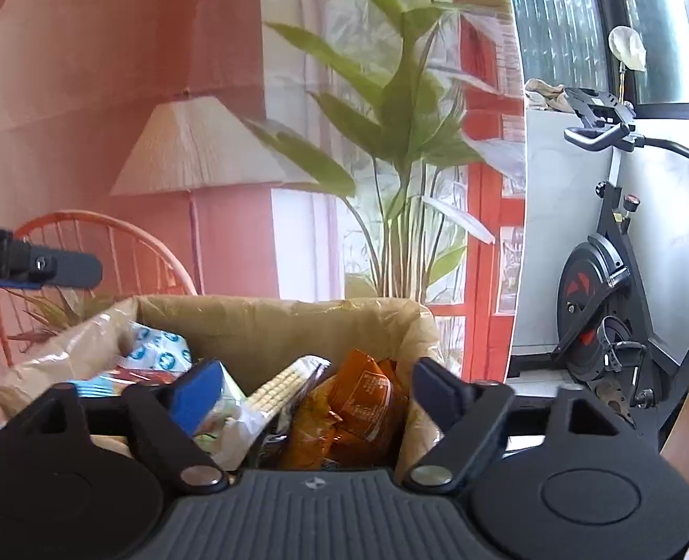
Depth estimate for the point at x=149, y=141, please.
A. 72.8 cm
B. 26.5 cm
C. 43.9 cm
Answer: C.
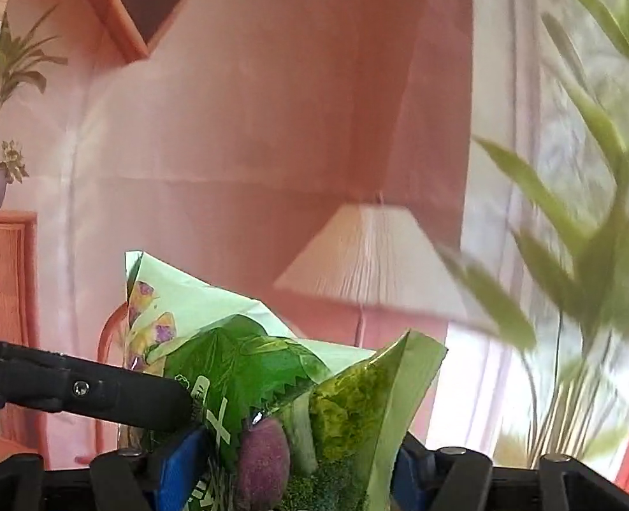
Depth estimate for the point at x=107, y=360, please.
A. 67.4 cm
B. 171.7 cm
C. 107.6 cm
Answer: A.
